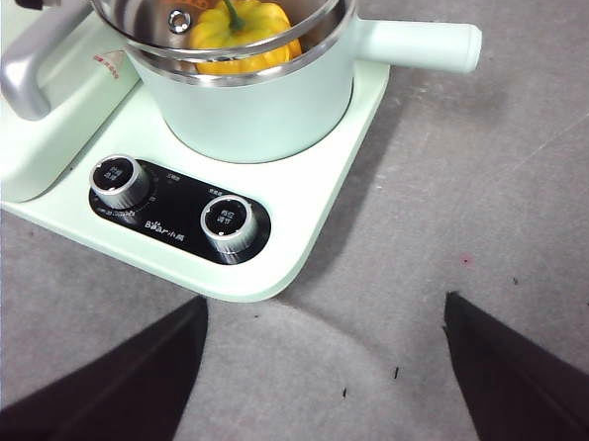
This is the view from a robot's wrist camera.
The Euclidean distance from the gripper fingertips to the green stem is 10 inches.
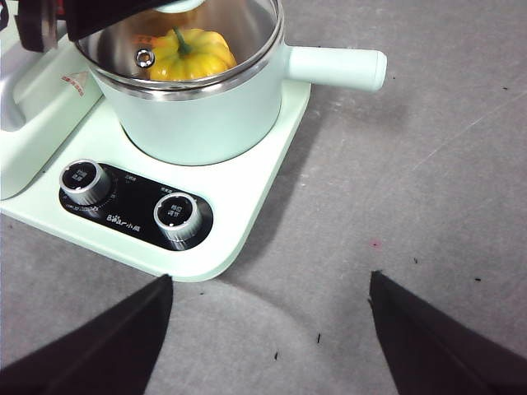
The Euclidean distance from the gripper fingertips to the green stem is 10 inches.
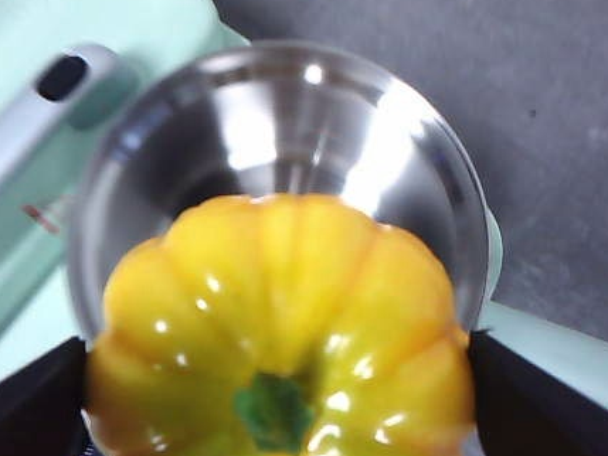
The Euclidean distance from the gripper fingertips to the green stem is 1 inch.
